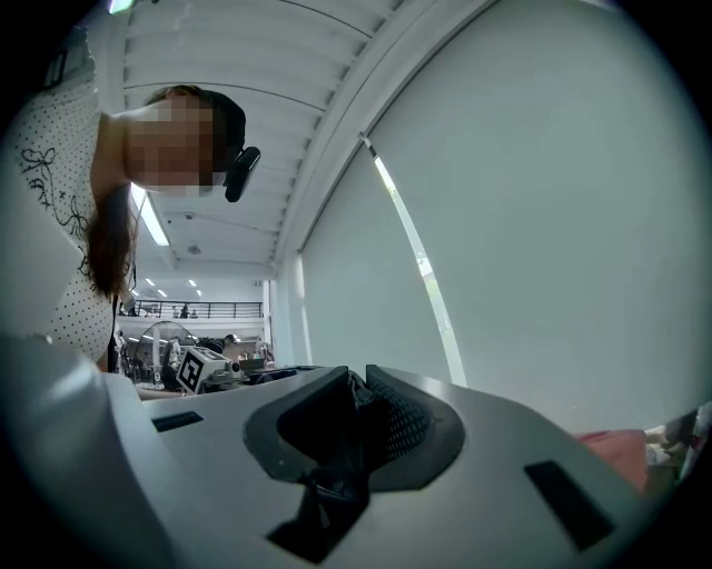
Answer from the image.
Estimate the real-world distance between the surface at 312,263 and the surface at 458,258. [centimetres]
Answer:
I get 155.9 cm.
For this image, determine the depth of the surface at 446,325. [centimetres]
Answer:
I'd estimate 59.1 cm.
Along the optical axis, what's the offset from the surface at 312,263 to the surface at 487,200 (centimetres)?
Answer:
Something like -139.3 cm.
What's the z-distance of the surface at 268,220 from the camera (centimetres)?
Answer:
199.2 cm from the camera.
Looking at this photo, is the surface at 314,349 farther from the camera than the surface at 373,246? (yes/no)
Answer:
Yes
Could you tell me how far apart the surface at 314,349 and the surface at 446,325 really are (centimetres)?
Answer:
My estimate is 155.8 cm.
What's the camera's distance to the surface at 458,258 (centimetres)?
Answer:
I'd say 55.7 cm.
